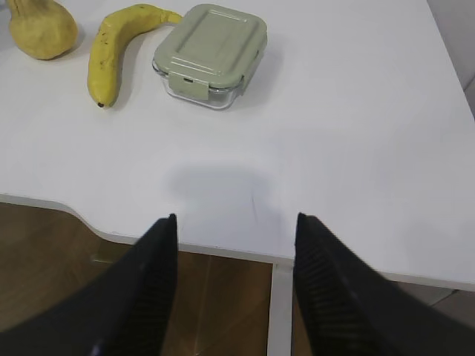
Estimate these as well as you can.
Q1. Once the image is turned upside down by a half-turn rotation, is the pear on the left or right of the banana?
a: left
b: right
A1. b

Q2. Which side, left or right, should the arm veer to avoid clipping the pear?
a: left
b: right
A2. b

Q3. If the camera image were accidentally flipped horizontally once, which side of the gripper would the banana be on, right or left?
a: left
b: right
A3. b

